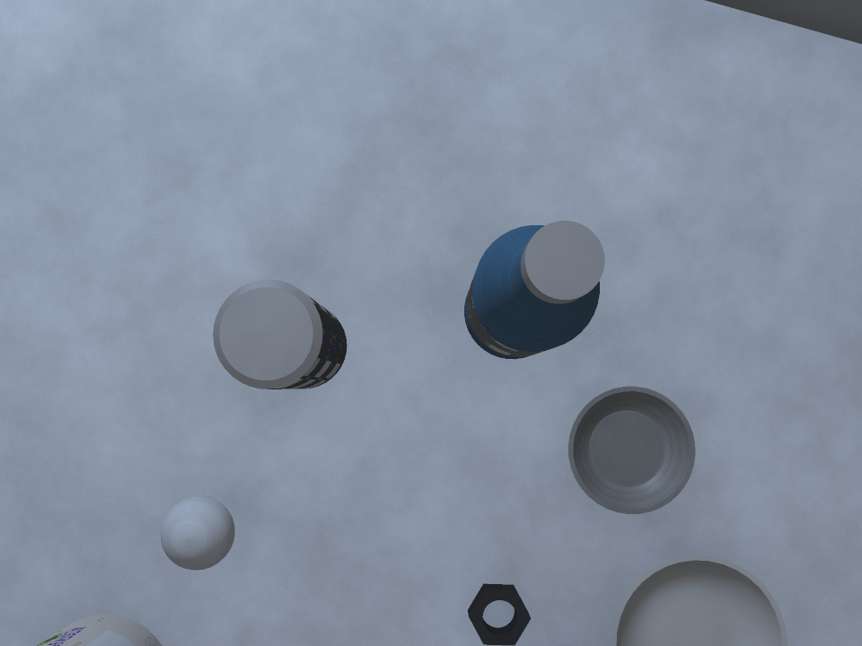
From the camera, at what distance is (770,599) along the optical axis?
538 millimetres

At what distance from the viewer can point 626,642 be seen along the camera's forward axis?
0.549m

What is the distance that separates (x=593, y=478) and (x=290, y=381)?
8.47 inches

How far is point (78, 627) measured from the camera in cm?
52.7

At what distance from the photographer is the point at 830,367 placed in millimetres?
572

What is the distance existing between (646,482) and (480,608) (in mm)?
127

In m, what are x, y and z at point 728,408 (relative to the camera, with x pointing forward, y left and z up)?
(0.570, -0.185, -0.053)

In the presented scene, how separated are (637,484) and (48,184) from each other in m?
0.414

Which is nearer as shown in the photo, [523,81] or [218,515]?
[218,515]

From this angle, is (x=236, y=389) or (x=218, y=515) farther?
(x=236, y=389)

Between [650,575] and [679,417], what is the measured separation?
0.311 ft

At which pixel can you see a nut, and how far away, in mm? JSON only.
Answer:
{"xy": [505, 632], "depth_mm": 548}

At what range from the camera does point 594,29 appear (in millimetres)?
587

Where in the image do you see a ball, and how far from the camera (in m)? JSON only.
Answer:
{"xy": [197, 533], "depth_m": 0.524}

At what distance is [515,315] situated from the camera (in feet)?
1.340

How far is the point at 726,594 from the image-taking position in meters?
0.556

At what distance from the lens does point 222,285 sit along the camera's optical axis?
22.69 inches

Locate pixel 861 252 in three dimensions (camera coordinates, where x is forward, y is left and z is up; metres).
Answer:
(0.577, -0.270, 0.044)

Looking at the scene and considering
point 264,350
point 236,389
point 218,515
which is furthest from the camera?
point 236,389
